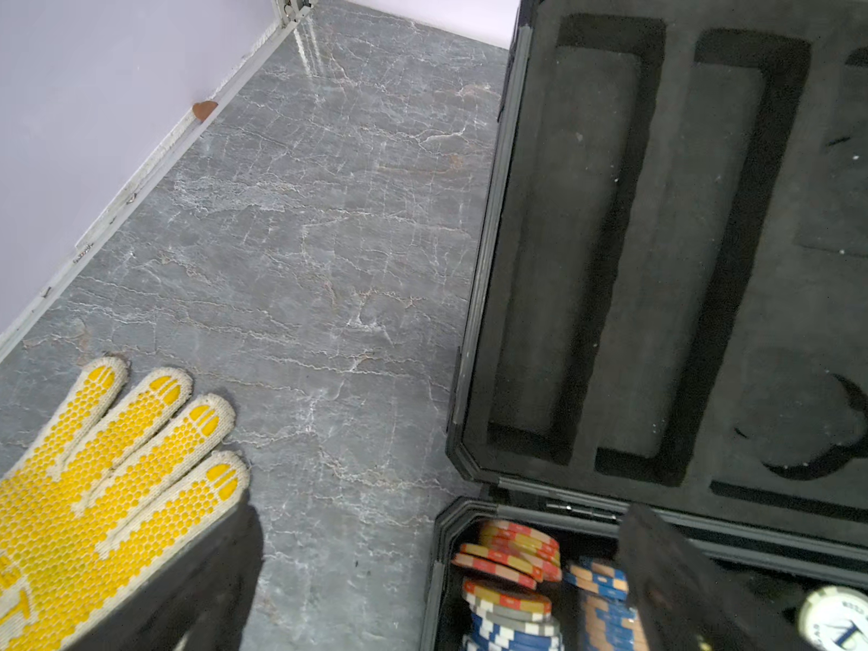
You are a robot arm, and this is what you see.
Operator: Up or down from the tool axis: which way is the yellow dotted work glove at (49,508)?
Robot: Down.
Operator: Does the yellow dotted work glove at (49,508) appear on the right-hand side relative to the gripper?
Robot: No.
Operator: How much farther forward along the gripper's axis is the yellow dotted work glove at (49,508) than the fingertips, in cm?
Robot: 7.6 cm.
